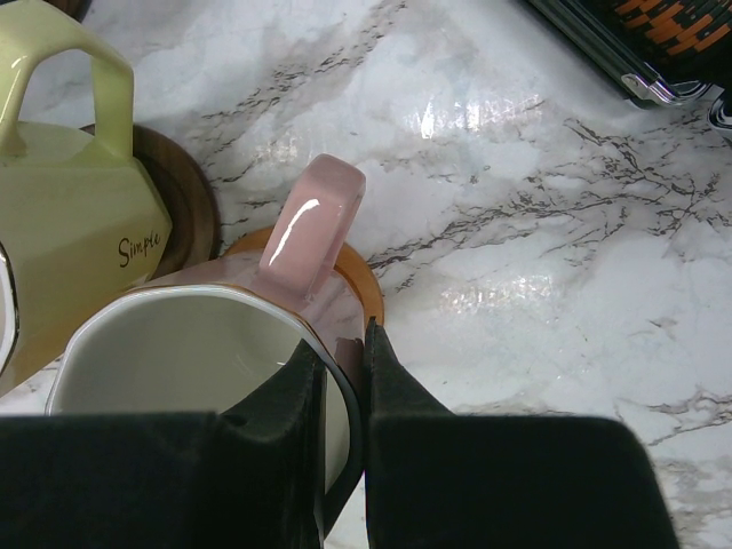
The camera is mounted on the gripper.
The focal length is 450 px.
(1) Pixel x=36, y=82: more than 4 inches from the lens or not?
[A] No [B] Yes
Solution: B
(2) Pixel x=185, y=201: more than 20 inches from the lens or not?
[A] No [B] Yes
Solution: A
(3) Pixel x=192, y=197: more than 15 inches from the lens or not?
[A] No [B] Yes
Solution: A
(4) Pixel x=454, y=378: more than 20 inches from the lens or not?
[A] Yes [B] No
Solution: B
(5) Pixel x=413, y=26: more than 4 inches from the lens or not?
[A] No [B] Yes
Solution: B
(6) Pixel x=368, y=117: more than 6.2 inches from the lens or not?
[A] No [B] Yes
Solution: B
